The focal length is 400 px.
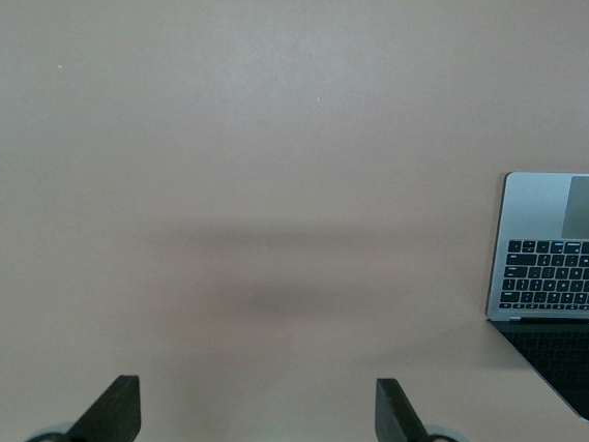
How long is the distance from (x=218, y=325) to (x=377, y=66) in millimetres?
411

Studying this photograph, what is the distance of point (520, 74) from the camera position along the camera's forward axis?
0.512 metres

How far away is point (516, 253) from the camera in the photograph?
0.553 m

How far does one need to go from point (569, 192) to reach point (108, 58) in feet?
2.041

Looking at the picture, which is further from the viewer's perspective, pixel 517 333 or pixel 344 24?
pixel 517 333

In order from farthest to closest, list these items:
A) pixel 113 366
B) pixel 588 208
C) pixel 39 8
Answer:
pixel 113 366
pixel 588 208
pixel 39 8

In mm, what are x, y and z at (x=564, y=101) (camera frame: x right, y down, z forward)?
(343, -151, 519)

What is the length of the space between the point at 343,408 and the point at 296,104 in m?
0.451

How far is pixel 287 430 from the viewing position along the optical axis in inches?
24.15

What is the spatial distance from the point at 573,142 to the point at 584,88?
6.6cm

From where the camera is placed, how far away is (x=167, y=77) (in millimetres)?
507

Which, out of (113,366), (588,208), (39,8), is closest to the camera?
(39,8)

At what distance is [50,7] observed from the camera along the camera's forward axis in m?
0.489

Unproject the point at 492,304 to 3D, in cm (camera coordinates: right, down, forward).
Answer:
(28.0, 11.9, 56.9)

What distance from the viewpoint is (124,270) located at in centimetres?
55.9

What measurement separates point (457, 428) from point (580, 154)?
433mm

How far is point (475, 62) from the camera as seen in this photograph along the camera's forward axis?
0.508 m

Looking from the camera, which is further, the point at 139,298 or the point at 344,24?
the point at 139,298

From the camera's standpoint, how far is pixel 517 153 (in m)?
0.532

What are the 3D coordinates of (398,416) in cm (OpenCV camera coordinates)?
(3.1, 5.9, 11.9)

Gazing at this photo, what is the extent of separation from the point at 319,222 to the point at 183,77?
256 mm

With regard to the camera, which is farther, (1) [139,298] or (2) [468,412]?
(2) [468,412]

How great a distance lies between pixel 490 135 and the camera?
526 millimetres
